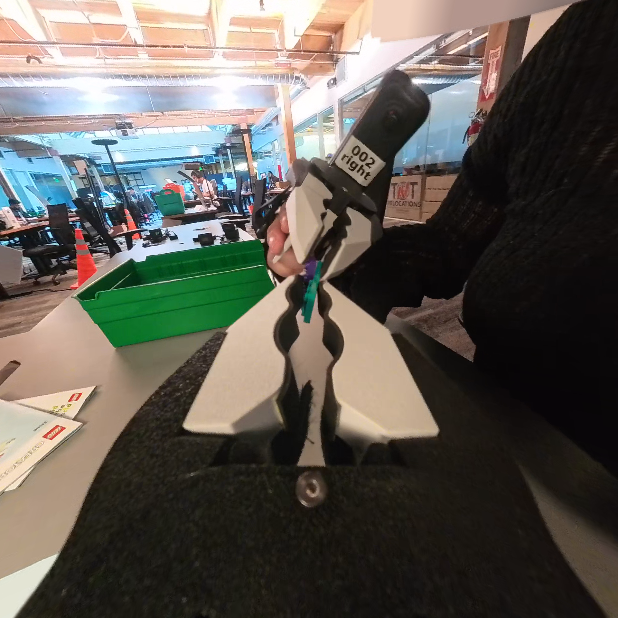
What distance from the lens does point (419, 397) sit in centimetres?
7.2

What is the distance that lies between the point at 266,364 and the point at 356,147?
22.6cm

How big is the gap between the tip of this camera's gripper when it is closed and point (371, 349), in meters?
0.073

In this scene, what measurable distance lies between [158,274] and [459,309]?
77.00 inches

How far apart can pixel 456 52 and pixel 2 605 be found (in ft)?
18.580

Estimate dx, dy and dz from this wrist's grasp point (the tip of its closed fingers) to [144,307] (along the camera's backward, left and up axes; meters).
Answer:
(-0.251, 0.256, -0.013)

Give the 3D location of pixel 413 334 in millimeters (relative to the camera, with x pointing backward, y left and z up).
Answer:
(-375, -151, -37)

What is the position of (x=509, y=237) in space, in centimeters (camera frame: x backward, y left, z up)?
(-25.0, -19.3, 6.9)

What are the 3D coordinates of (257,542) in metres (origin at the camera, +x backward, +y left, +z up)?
(-0.043, 0.009, -0.039)

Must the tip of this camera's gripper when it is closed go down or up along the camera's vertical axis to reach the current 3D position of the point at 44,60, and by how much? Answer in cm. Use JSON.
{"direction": "up", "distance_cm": 374.2}

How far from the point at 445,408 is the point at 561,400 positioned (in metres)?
0.234

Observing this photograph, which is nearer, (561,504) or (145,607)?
(145,607)

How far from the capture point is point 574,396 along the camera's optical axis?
205 mm

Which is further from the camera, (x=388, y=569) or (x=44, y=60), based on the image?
(x=44, y=60)

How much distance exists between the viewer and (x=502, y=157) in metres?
0.275

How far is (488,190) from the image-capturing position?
0.308 m

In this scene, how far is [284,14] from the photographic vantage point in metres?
4.393

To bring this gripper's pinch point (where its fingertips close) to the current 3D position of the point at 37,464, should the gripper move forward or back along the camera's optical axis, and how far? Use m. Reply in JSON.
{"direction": "forward", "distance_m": 0.099}

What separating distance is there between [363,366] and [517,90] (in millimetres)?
333

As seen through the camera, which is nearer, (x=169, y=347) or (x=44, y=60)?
(x=169, y=347)

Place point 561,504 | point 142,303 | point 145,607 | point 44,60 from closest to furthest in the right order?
point 145,607
point 561,504
point 142,303
point 44,60

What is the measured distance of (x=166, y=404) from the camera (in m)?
0.069

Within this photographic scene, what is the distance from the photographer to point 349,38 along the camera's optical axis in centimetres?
487.2

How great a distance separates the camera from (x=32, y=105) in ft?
14.063

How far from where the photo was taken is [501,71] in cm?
185.6

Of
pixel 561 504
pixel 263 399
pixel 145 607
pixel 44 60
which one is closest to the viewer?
pixel 145 607

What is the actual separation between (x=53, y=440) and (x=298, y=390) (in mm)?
259
